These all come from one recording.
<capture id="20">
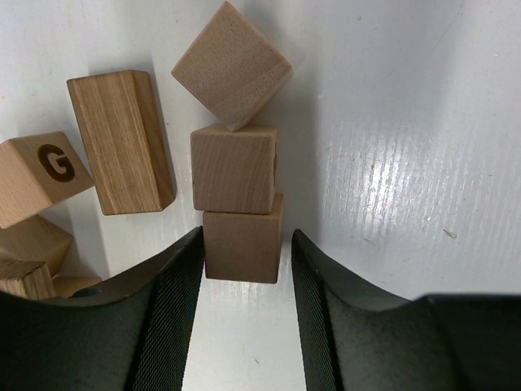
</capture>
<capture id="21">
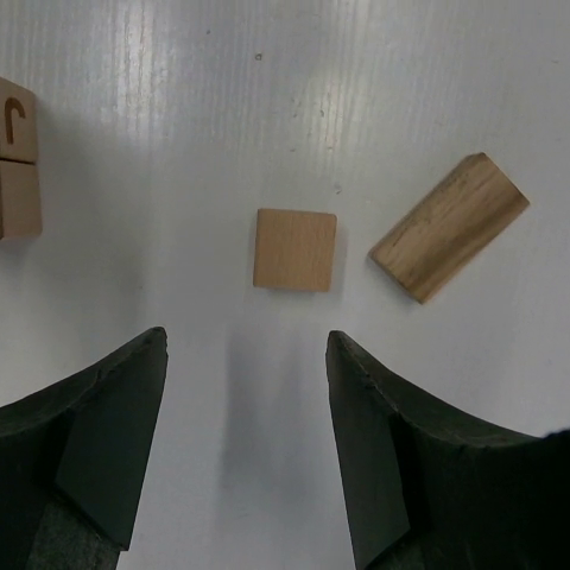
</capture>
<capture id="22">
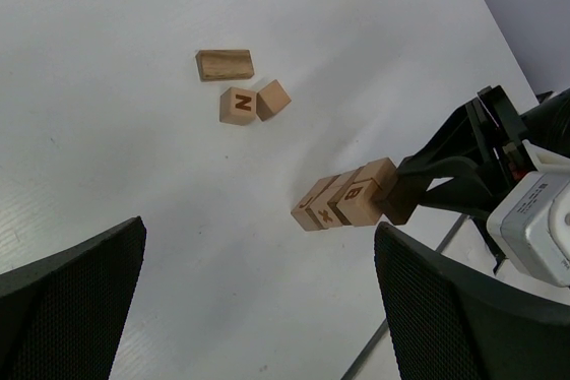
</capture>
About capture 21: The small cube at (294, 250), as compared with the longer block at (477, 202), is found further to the left in the image.
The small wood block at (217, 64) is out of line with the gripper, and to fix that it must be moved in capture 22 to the right.
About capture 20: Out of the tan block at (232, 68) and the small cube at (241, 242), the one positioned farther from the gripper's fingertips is the tan block.
